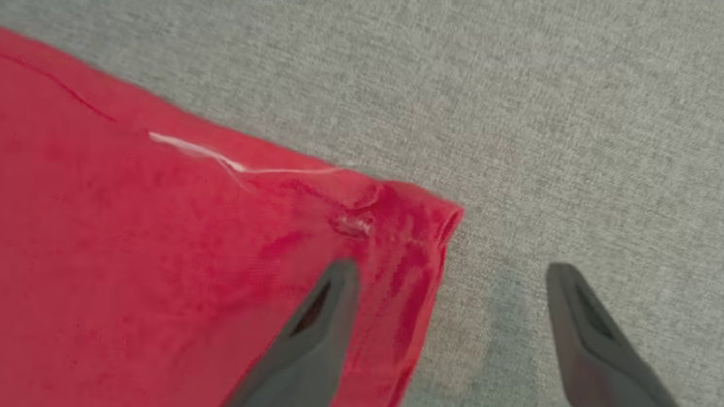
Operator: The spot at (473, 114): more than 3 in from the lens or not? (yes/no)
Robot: yes
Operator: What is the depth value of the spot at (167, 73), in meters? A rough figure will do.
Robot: 0.15 m.
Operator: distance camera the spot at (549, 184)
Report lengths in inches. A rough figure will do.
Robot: Close to 6 in.
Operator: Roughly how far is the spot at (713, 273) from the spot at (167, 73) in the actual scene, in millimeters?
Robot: Straight line: 178 mm.
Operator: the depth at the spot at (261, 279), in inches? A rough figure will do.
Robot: Approximately 5 in.
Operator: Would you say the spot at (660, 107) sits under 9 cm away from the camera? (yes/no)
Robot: no
